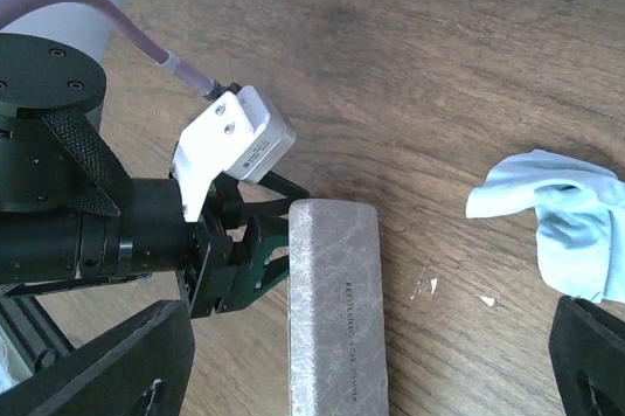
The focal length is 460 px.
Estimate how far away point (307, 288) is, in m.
0.250
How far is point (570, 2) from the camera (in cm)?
28.6
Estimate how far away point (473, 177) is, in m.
0.299
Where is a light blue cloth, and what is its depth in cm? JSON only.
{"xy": [613, 242], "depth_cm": 24.4}
